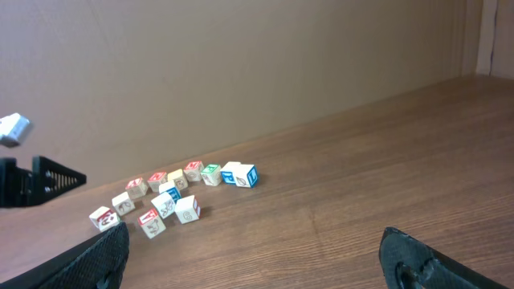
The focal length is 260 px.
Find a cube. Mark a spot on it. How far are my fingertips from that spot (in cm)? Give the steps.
Where the fingertips would meet: pixel (254, 239), depth: about 9.5 cm
Cube: pixel (188, 207), depth: about 40.8 cm
Forward = object depth - fingertip depth = 40.8 - 9.5 = 31.3 cm
Right of the fingertips: about -10.4 cm
Down from the fingertips: about 6.5 cm
Distance = sqrt(forward^2 + right^2 + down^2) = sqrt(31.3^2 + (-10.4)^2 + 6.5^2) = 33.6 cm
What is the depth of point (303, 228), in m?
0.339
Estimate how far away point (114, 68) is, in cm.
54.9
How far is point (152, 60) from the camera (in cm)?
54.8
